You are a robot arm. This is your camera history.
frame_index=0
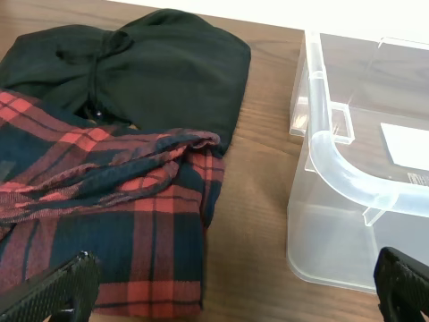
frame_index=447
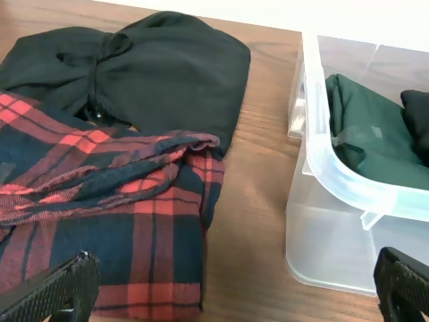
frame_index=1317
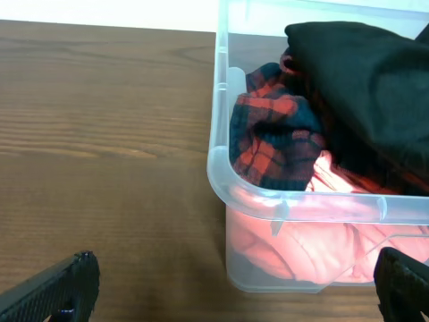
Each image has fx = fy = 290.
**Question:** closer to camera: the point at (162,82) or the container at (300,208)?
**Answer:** container at (300,208)

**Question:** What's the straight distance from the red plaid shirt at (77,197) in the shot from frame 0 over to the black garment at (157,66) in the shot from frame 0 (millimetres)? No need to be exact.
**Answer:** 176

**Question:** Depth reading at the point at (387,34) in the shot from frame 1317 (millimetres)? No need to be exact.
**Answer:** 217

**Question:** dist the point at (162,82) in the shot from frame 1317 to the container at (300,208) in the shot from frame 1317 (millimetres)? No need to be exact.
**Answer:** 355

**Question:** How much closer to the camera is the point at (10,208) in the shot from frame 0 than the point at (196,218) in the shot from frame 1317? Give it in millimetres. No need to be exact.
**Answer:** 64

